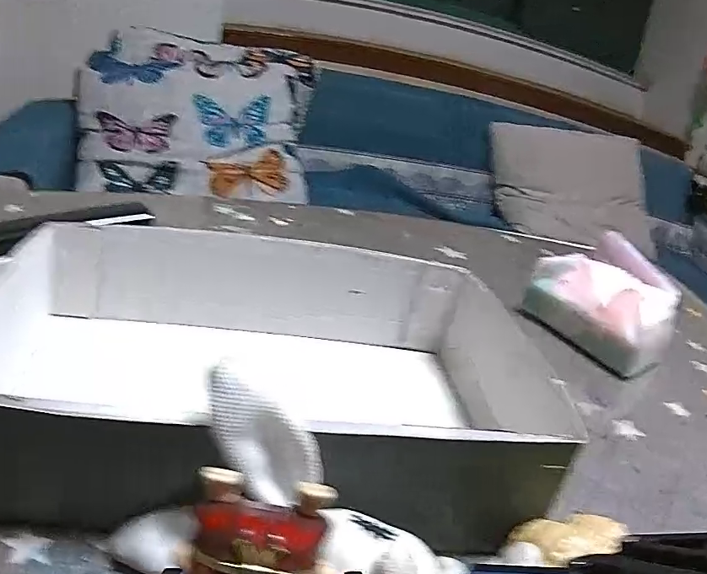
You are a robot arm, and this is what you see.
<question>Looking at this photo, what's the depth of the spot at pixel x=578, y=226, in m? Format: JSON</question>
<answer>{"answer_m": 1.926}</answer>
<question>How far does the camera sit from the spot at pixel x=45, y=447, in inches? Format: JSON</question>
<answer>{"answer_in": 8.1}</answer>
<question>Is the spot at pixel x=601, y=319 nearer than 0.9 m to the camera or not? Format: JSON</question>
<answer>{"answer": true}</answer>
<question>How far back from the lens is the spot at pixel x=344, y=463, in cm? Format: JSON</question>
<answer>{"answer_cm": 22.7}</answer>
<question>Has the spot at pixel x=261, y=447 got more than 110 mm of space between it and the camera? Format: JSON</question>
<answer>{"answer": true}</answer>
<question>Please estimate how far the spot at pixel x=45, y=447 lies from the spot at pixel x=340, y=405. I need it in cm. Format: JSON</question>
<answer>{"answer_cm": 17.7}</answer>
